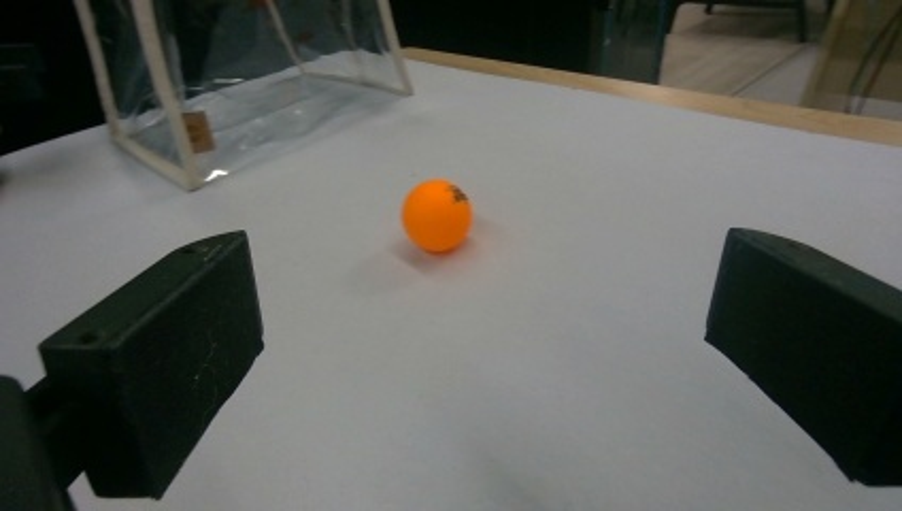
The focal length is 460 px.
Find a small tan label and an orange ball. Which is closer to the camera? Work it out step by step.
Small tan label: pixel (196, 118), depth: about 35.8 cm
Orange ball: pixel (437, 211), depth: about 24.7 cm
Depths: 24.7 < 35.8
Closer to the camera: orange ball
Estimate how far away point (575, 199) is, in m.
0.300
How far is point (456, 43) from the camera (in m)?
1.330
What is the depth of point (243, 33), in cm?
49.1
